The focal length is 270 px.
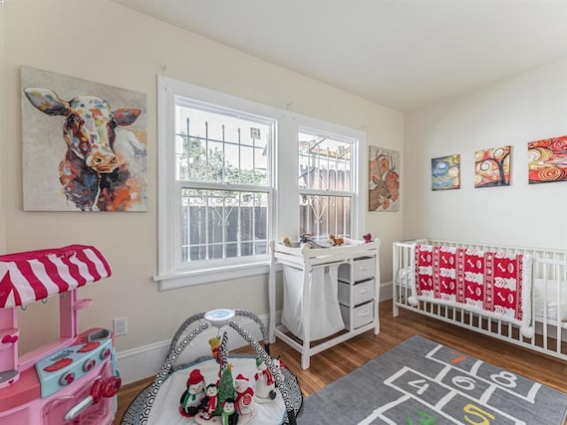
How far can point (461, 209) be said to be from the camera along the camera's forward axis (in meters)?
2.86

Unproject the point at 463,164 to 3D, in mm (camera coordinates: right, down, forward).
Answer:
(1984, -524, 2826)

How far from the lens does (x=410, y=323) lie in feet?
8.49

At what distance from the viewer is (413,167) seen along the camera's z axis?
334 centimetres

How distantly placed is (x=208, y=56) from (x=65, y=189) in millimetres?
1346

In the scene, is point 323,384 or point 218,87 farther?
point 218,87

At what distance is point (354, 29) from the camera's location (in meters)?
1.87

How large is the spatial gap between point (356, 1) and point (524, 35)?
1342mm

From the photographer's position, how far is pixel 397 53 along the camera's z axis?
214 cm

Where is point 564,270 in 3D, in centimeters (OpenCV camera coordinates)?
(229, 47, 206)

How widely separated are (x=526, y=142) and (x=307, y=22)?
7.40 feet

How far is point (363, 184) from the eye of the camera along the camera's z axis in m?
3.04

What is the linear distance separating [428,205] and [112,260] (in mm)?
3220

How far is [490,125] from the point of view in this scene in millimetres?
2605

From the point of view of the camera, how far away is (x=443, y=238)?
303cm

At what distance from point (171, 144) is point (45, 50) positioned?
0.78 meters

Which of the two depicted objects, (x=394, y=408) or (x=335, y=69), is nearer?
(x=394, y=408)

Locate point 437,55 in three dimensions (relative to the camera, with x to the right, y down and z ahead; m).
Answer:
(1.29, -1.31, 2.15)

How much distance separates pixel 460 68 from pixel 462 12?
2.63 ft

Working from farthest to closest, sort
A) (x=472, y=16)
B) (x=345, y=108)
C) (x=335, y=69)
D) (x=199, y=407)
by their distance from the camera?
(x=345, y=108), (x=335, y=69), (x=472, y=16), (x=199, y=407)

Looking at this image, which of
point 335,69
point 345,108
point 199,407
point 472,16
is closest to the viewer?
point 199,407

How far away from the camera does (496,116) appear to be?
256 cm

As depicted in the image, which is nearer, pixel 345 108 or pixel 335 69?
pixel 335 69
